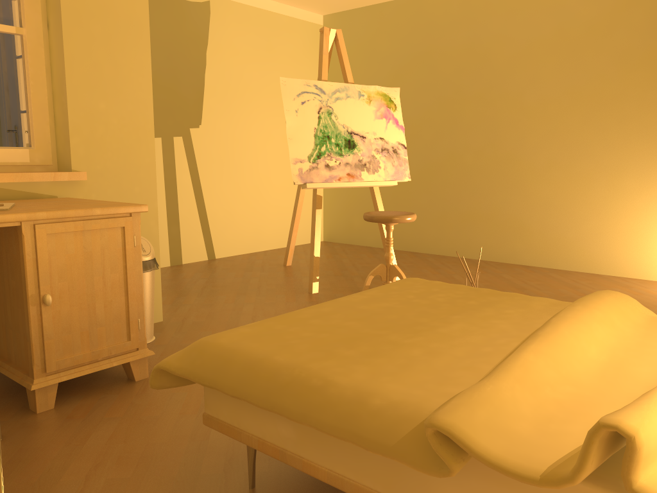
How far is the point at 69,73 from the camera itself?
105 inches

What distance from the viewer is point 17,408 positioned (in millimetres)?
2073

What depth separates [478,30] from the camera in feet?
16.1

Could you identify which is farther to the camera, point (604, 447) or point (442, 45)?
point (442, 45)

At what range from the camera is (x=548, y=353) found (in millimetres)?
1247

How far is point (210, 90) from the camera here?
4992 millimetres

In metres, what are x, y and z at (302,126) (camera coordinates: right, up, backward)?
(-0.18, 0.81, -3.84)

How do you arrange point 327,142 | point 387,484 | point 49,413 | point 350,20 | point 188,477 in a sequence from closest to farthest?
point 387,484 < point 188,477 < point 49,413 < point 327,142 < point 350,20

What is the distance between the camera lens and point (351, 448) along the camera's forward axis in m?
1.23

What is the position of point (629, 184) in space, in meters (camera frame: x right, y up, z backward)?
(2.27, 0.47, -4.29)

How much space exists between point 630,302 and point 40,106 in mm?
2627

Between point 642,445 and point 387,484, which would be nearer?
point 642,445

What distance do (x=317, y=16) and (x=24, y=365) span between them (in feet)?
16.0

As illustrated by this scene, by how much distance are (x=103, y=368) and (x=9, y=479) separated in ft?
1.99

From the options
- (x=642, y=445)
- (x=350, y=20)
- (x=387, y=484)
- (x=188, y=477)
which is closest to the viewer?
(x=642, y=445)

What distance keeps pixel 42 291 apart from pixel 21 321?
0.61ft

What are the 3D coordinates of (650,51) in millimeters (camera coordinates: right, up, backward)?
(2323, 1411, -4108)

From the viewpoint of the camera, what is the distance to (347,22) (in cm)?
580

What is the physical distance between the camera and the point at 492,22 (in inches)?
190

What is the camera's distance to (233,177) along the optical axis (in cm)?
528

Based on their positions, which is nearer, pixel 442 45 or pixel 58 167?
pixel 58 167

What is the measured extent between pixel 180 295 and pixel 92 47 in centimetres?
167

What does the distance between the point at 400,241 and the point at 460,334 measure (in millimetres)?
4158
